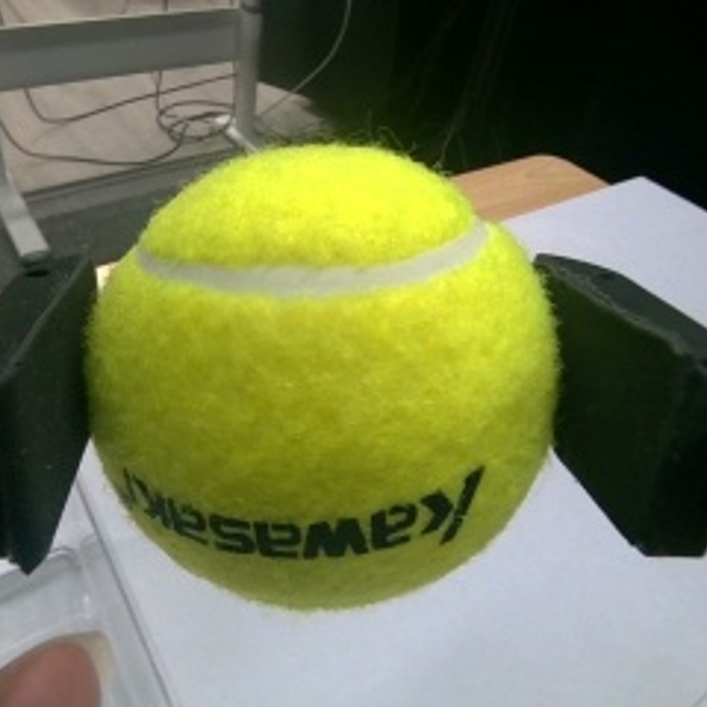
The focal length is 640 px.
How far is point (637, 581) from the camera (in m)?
0.290
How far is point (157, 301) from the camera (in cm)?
8.6
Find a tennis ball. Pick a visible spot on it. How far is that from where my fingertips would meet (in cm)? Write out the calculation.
Where the fingertips would meet: at (299, 326), depth ~ 10.8 cm
Tennis ball: at (316, 366), depth ~ 7.8 cm
Forward = object depth - fingertip depth = 7.8 - 10.8 = -3.0 cm
Right of the fingertips ~ 0.1 cm
Down from the fingertips ~ 0.6 cm
Distance = sqrt(forward**2 + right**2 + down**2) = sqrt((-3.0)**2 + 0.1**2 + 0.6**2) = 3.1 cm
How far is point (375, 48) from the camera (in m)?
1.739
